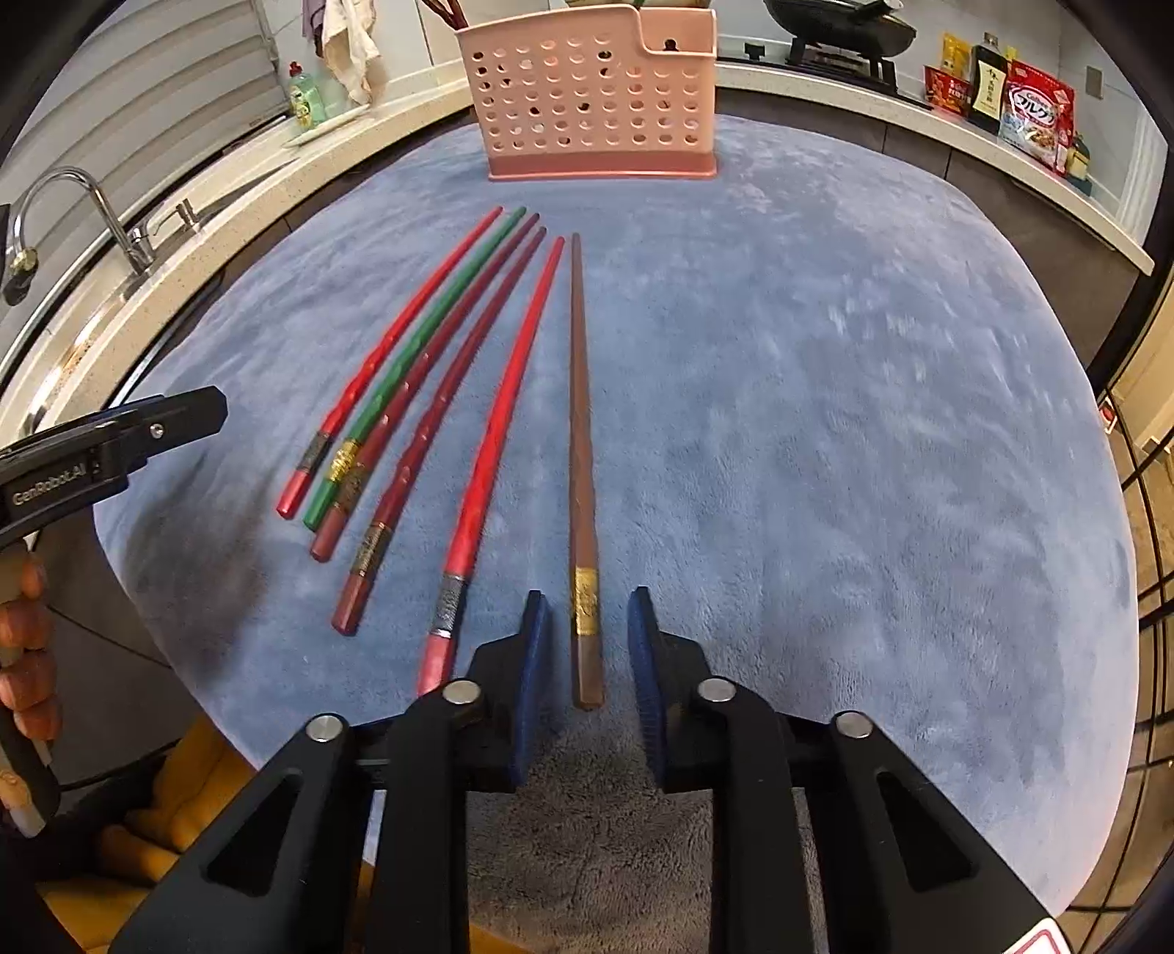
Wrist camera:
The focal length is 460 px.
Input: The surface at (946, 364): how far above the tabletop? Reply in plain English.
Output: The surface at (946, 364) is 0.0in above the tabletop.
